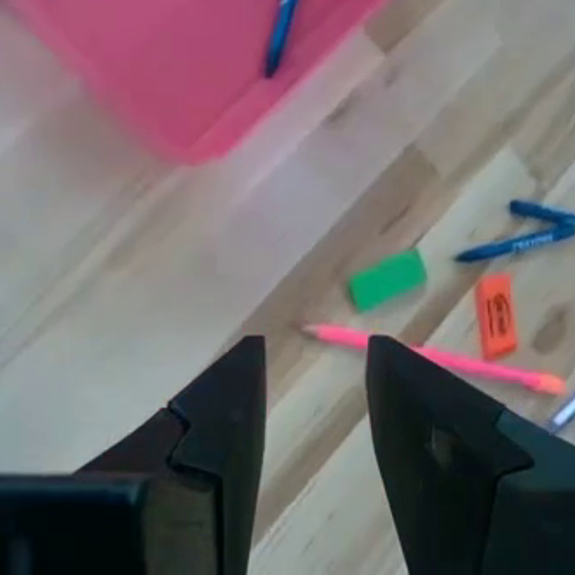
Where would you grab the orange crayon, its left or right side, to pull it in toward the middle of the image?
Left
Which side border of the image, left or right, has more space between it and the orange crayon?
Left
Moving the green eraser away from the photo's centre by pushing: which side is the pusher on, left or right?
Left
Splitting the photo down the middle, which half would be wrong to throw away if the green eraser is needed, right or left?
Right
